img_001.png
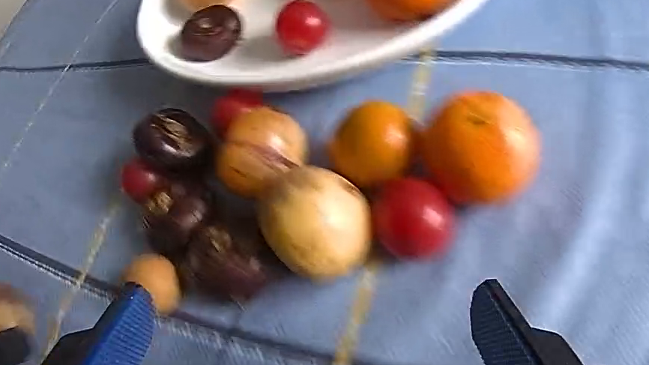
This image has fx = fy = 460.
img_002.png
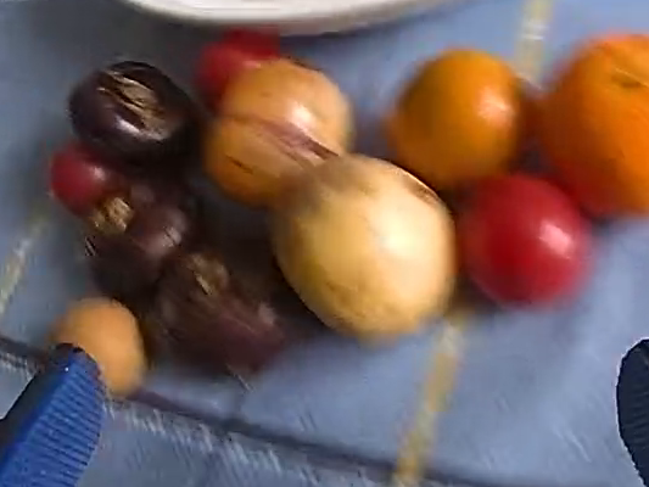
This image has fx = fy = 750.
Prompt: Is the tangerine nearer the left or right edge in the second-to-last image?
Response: right

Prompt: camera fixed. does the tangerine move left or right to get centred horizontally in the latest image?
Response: left

